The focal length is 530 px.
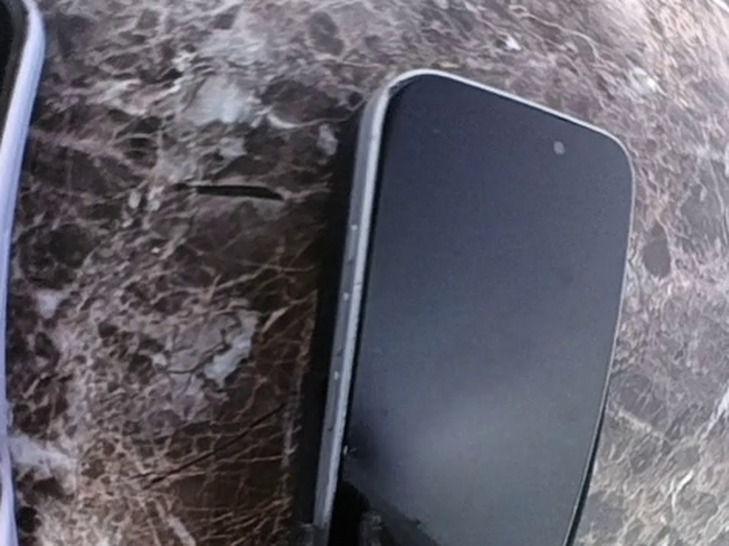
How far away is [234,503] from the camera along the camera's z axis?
0.334 ft

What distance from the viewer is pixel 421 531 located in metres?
0.103

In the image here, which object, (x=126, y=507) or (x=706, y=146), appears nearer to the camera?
(x=126, y=507)

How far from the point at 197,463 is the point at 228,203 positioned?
0.172 feet

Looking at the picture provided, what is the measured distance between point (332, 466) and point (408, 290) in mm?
36

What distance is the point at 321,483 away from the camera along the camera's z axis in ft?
0.312

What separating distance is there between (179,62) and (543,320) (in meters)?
0.092

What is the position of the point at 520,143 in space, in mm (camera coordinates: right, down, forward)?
(31, -26, 101)

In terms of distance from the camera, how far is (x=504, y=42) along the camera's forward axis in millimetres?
127

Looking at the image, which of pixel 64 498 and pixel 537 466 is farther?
pixel 537 466

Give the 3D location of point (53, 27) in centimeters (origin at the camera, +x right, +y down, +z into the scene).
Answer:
(-6.2, -5.0, 8.6)

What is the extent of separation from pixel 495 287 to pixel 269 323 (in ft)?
0.149

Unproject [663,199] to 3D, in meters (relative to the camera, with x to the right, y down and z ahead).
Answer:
(0.096, -0.024, 0.152)

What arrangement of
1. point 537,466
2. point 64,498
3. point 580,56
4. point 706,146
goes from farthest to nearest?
point 706,146 > point 580,56 > point 537,466 > point 64,498

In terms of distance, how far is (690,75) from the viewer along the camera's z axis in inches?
6.34

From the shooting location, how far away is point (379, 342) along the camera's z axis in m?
0.095

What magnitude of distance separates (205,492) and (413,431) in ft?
0.145

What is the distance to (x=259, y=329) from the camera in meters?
0.104

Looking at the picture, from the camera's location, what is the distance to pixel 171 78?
9.6cm

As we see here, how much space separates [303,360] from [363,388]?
0.68 inches

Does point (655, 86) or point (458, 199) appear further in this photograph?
point (655, 86)

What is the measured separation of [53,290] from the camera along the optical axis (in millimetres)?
88

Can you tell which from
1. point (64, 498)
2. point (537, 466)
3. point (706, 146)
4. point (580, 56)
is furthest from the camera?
point (706, 146)
